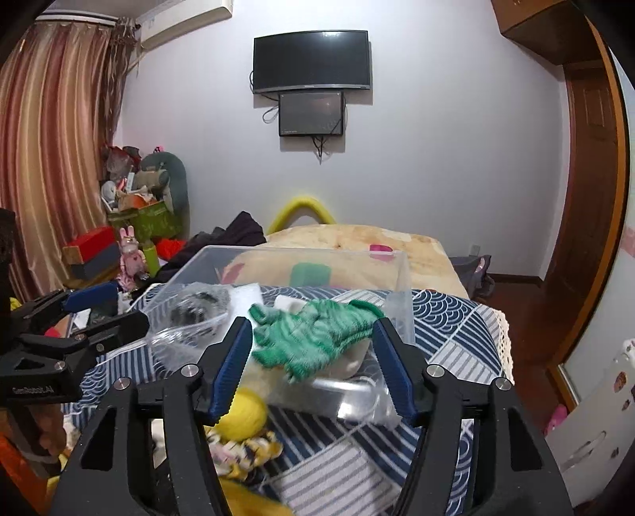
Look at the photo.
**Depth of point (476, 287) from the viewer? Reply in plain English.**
The camera is separated from point (476, 287) by 133.9 cm.

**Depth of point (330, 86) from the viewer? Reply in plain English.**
The camera is separated from point (330, 86) by 115.1 cm.

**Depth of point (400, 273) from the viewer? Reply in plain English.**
The camera is separated from point (400, 273) by 24.0 cm.

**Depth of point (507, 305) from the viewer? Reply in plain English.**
The camera is separated from point (507, 305) by 132.7 cm.

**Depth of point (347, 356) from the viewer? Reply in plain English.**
The camera is separated from point (347, 356) by 19.1 cm.

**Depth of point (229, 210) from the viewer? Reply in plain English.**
The camera is separated from point (229, 210) by 167.8 cm.

